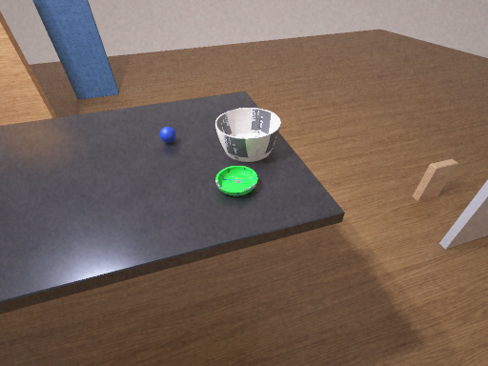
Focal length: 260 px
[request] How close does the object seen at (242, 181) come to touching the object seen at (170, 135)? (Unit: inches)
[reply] 7.5
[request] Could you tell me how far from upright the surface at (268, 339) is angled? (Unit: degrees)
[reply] 90
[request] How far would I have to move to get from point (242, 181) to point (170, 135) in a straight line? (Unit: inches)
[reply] 9.4
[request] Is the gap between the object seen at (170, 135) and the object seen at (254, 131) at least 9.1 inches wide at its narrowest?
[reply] No
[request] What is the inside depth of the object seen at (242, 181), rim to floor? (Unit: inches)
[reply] 0.6
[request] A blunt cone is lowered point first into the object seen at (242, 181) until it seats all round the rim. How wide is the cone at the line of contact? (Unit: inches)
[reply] 3.0
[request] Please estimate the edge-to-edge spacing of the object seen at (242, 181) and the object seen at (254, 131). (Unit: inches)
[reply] 1.3
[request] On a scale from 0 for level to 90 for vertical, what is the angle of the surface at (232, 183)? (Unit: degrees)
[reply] 0
